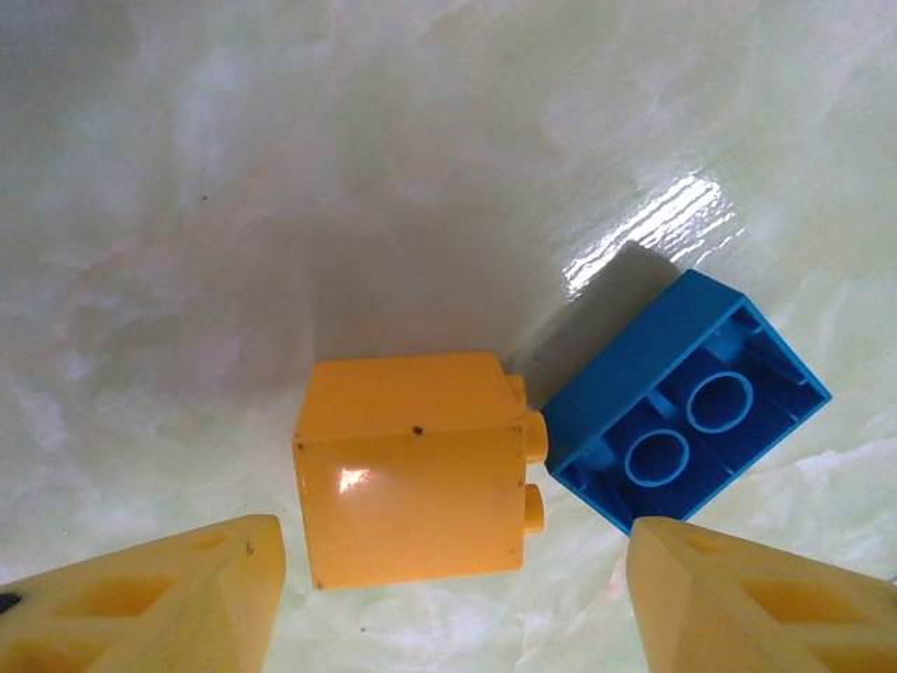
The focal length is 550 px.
[request] Seen from the camera, does reaching the blue brick seen at (686,407) from its left put the hand between the yellow-orange brick seen at (412,470) and the blue brick seen at (686,407)?
1) no
2) yes
[reply] 2)
[request] If a laser pointer's dot moved from the blue brick seen at (686,407) to the yellow-orange brick seen at (412,470) on a screen displaying this picture, would it travel right or left?
1) right
2) left
[reply] 2)
